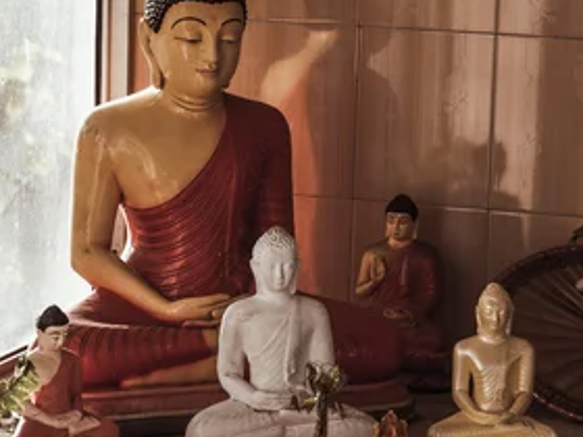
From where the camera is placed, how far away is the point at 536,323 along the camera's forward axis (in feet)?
22.0

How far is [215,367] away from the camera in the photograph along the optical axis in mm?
6295

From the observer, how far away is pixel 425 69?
7111 mm

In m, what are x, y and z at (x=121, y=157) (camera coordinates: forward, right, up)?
(6.51, -0.53, 0.19)

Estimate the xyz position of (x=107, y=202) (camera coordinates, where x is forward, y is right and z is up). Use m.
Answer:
(6.54, -0.58, 0.05)

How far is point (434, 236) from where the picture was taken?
7.17m

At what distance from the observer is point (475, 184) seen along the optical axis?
7110 mm

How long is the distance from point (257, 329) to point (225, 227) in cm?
71

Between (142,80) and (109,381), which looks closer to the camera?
(109,381)

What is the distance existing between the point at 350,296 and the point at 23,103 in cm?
134

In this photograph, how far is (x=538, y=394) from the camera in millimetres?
6521

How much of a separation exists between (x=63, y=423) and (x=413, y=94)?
197 centimetres

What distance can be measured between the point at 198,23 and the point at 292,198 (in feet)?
2.48

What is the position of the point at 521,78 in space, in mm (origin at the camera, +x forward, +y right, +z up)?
(7018, 776, 474)

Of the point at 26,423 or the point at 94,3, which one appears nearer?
the point at 26,423

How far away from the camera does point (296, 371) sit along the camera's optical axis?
599 centimetres

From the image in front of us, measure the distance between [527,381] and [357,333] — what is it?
2.21 ft

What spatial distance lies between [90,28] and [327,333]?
73.9 inches

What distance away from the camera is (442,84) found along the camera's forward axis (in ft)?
23.3

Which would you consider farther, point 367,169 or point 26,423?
point 367,169

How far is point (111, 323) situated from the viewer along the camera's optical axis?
639 cm
